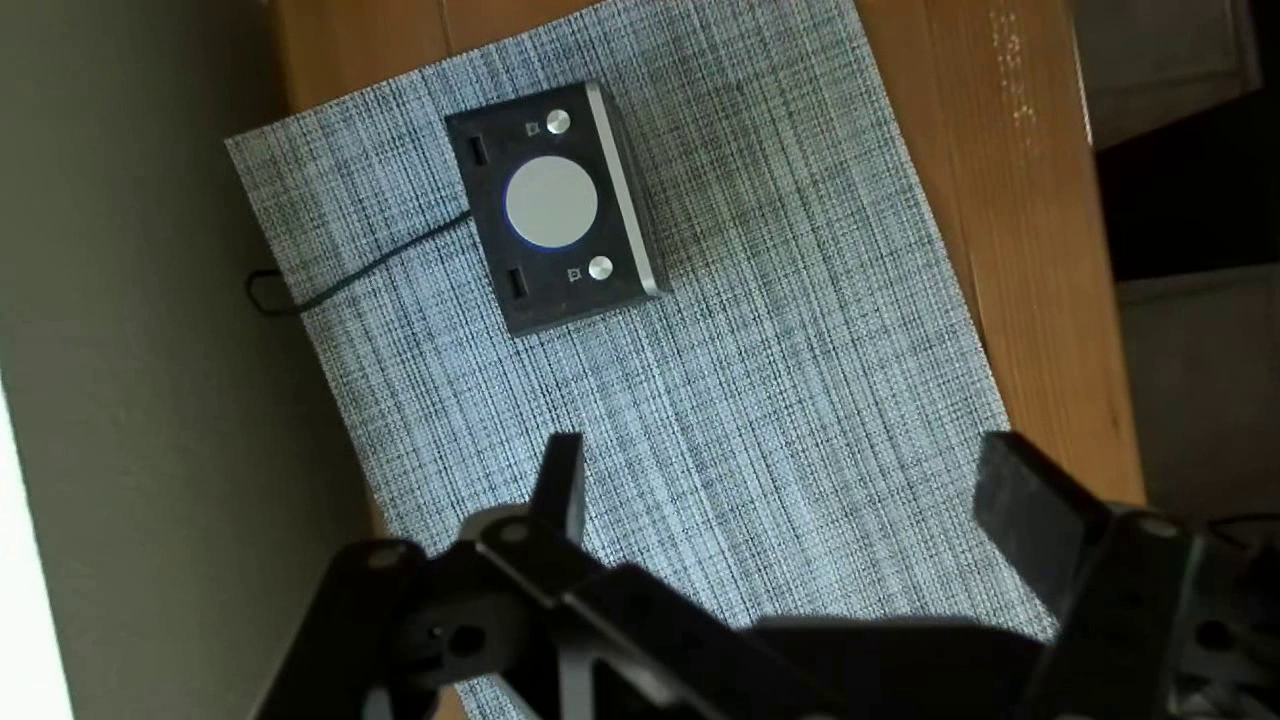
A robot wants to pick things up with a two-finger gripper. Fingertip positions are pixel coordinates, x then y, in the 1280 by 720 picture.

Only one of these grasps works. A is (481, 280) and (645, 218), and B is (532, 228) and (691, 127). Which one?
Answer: A

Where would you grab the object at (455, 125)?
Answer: [[462, 243], [646, 191]]

